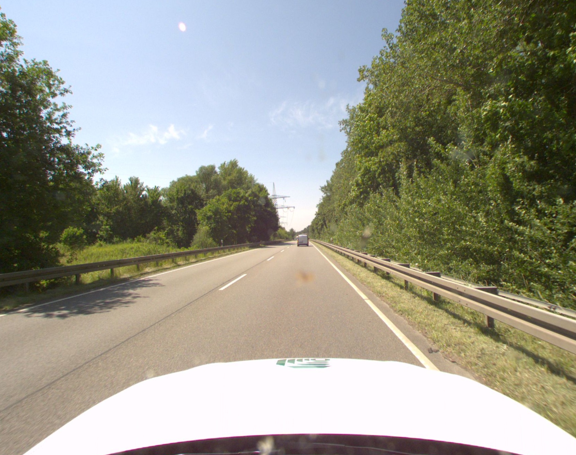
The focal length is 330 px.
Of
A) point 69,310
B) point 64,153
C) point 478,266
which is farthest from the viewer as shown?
point 64,153

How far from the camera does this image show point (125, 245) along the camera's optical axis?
167ft

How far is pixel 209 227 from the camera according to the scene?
42188mm

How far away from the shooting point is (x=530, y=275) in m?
7.86

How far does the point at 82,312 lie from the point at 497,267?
9773 millimetres

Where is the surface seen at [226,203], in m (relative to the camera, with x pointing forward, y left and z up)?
(45.37, 8.26, 3.21)

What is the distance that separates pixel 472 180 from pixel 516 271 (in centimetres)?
348

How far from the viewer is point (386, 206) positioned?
59.6 feet

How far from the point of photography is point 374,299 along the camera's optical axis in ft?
24.7

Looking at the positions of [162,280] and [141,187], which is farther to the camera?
[141,187]

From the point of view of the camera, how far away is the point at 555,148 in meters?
9.16

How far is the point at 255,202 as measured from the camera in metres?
61.5

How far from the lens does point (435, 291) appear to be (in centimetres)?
577

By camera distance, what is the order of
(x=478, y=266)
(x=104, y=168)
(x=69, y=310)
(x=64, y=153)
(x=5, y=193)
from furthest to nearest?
(x=104, y=168)
(x=64, y=153)
(x=5, y=193)
(x=478, y=266)
(x=69, y=310)

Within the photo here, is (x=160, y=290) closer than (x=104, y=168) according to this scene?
Yes

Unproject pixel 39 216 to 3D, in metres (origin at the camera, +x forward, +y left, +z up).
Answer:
(11.66, 8.53, 0.37)

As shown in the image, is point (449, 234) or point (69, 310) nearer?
point (69, 310)

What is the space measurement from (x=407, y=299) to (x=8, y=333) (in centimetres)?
744

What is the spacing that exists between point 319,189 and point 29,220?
2570 inches

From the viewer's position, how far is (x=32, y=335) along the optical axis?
5.48m

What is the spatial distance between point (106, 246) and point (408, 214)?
161 feet

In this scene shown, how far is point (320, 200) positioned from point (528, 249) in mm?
64963

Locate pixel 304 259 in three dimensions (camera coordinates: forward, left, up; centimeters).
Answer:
(2192, -110, -208)
